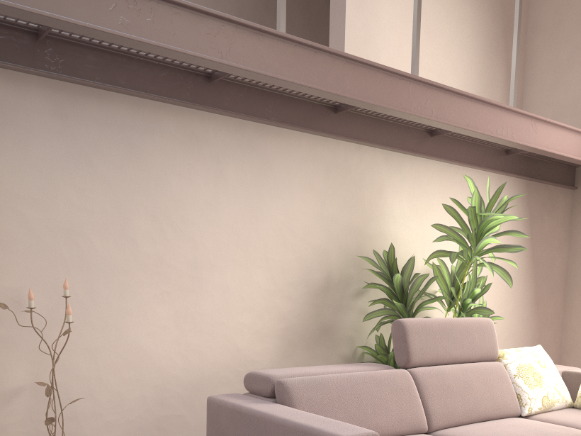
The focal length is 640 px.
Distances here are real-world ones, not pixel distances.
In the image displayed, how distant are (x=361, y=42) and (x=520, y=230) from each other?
2.03m

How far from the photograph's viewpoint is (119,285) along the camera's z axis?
3.39 m

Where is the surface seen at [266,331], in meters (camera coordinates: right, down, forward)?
(-0.15, 0.68, 3.87)

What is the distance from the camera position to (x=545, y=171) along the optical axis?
18.3ft

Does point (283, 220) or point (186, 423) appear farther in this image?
point (283, 220)

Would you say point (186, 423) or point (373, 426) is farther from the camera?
point (186, 423)

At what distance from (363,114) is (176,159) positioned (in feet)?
4.49

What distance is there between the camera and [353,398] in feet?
9.41

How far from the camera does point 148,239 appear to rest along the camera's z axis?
350 centimetres

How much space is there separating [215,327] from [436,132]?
217 cm

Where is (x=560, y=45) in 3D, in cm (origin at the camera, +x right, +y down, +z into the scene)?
(212, -132, 536)

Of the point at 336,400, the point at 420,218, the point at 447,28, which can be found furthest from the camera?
the point at 447,28

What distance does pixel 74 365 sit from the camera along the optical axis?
10.5 ft

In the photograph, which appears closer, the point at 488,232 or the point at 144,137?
the point at 144,137

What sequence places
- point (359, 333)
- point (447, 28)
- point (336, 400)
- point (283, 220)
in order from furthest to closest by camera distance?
point (447, 28), point (359, 333), point (283, 220), point (336, 400)

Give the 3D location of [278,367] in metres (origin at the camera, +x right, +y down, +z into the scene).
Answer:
(-0.08, 0.91, 3.89)

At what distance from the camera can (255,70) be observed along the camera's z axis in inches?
121

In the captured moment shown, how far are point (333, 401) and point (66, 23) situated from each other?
1.80m

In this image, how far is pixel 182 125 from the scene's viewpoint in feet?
12.1

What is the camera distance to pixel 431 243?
474 centimetres

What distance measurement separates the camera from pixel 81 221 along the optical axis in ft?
10.9

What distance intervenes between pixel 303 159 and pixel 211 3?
241cm

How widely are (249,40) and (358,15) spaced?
167 cm
